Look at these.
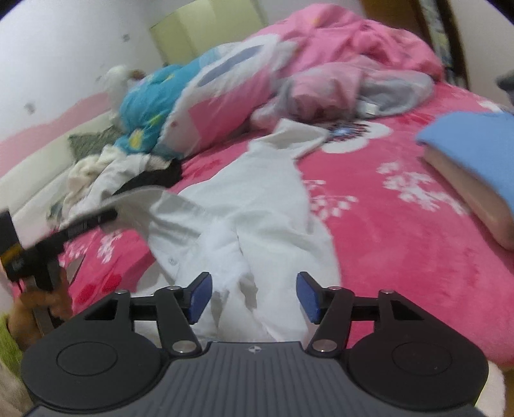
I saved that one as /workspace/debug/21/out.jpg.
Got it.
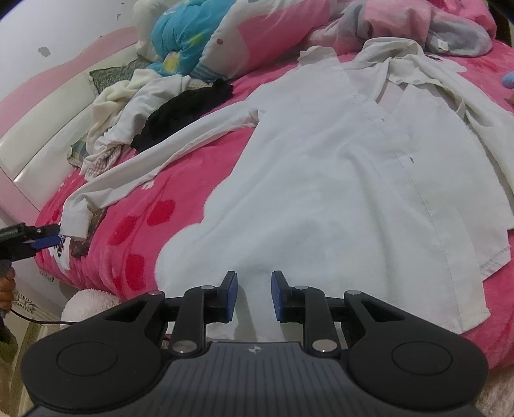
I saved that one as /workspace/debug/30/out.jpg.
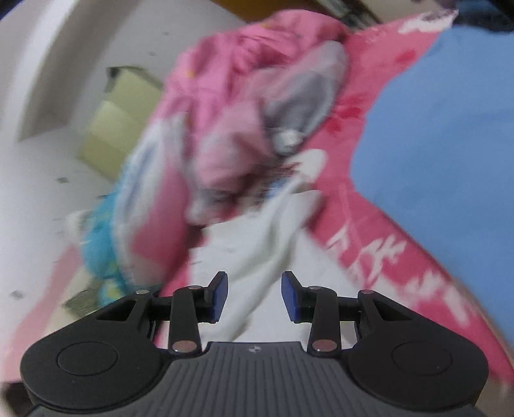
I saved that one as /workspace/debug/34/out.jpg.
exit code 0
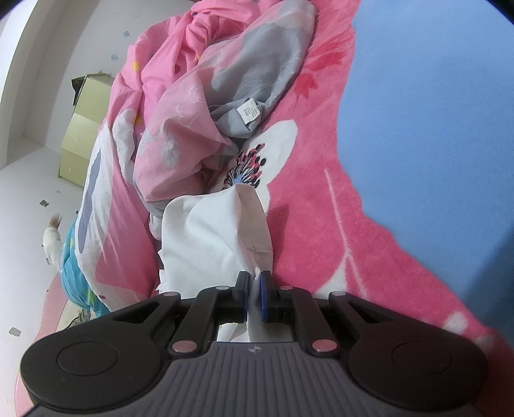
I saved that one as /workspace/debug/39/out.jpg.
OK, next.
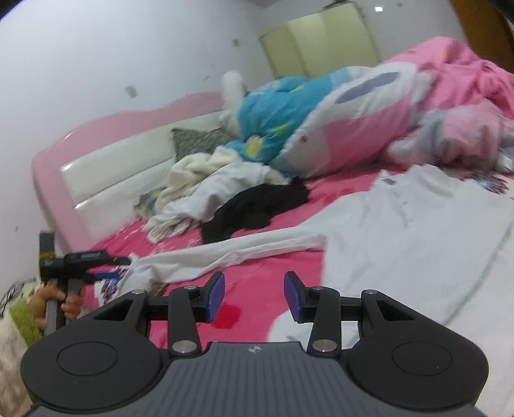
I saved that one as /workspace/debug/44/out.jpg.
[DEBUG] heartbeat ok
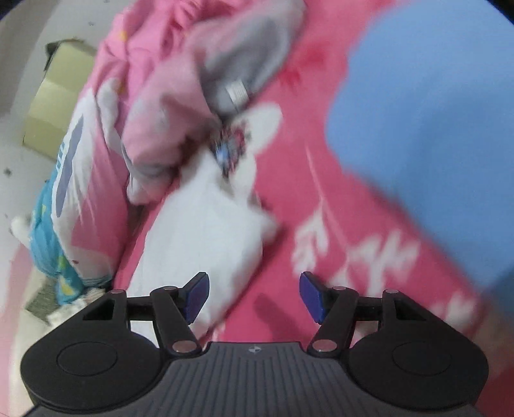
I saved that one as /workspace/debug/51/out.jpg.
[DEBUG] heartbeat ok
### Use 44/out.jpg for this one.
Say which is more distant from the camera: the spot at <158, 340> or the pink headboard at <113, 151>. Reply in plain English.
My answer is the pink headboard at <113, 151>.

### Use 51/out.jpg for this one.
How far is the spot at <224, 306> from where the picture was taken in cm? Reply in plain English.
19.7 cm or so.

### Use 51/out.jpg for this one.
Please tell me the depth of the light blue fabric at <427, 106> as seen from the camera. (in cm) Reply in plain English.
Maybe 7.1 cm.

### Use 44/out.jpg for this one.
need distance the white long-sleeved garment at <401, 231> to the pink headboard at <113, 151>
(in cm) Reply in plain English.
It's about 111.8 cm.

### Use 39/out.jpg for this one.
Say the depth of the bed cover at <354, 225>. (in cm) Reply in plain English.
The depth is 11.3 cm.

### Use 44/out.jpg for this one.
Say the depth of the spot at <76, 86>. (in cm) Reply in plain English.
Around 81.5 cm.

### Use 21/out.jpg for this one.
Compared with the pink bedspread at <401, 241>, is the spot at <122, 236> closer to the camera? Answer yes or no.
no

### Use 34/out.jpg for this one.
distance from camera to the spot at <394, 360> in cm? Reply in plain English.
4.4 cm.

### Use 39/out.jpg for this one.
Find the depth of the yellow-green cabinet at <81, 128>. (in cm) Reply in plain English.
Its depth is about 155.0 cm.

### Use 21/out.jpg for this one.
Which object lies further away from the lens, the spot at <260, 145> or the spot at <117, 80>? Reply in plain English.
I'd go with the spot at <117, 80>.

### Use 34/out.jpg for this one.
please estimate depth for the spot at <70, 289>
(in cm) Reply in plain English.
106.8 cm or so.

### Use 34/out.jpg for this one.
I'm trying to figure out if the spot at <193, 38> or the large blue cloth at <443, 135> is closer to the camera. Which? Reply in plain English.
The large blue cloth at <443, 135>, it seems.

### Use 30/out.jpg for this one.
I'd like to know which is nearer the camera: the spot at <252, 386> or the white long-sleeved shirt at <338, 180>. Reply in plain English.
It's the spot at <252, 386>.

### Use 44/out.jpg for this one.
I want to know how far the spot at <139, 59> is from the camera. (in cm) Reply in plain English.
About 106.6 cm.

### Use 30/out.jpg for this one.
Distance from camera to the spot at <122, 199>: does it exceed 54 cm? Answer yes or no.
no

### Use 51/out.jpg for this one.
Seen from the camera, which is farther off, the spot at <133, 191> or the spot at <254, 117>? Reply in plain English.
the spot at <133, 191>

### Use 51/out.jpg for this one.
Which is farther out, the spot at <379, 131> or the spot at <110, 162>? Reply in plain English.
The spot at <110, 162> is further away.

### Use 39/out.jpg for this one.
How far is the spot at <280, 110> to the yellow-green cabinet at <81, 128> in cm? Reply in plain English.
Around 208.1 cm.

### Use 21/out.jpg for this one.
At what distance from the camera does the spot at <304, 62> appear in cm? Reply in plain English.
I'd estimate 64.1 cm.

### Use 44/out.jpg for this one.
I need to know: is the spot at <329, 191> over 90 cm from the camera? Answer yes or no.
no

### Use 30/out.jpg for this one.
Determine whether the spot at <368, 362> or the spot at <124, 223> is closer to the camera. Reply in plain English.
The nearer one is the spot at <368, 362>.

